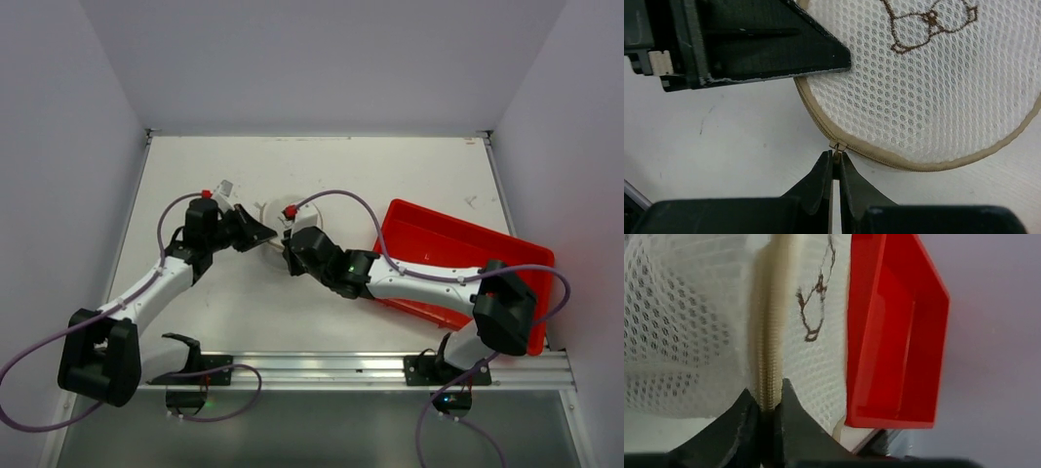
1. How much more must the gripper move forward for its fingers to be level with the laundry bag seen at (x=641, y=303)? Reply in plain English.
Something like 2.0 cm.
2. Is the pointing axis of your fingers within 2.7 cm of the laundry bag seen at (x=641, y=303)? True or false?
False.
